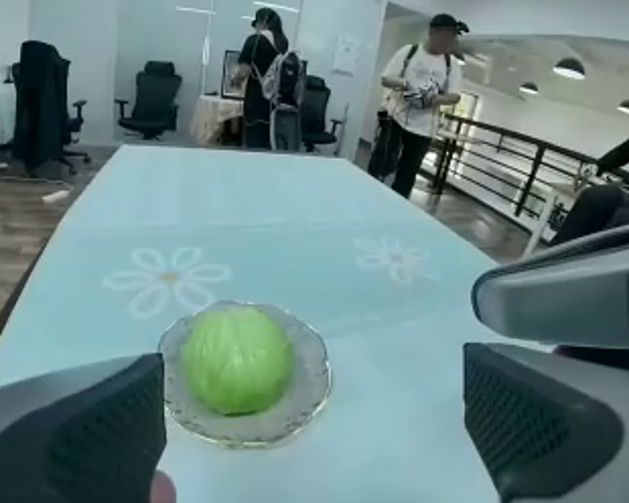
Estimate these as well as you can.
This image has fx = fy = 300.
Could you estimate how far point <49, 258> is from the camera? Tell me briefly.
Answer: Close to 35.6 cm.
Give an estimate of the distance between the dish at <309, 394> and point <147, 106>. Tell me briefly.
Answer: Just about 361.9 cm.
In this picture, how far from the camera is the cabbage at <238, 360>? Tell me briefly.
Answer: I'd estimate 23.8 cm.
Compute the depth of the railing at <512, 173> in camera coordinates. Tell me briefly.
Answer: About 363.3 cm from the camera.
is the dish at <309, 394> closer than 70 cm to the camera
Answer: Yes
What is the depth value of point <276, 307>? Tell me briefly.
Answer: Its depth is about 38.7 cm.
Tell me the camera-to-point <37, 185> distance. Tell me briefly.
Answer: Depth: 209.7 cm.
